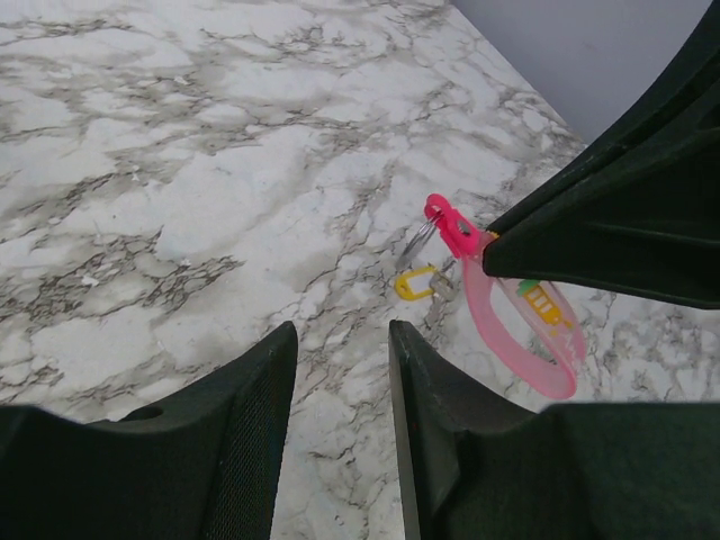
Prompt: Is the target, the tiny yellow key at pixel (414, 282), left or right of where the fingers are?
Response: right

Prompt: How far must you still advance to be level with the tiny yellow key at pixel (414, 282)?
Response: 0.142 m

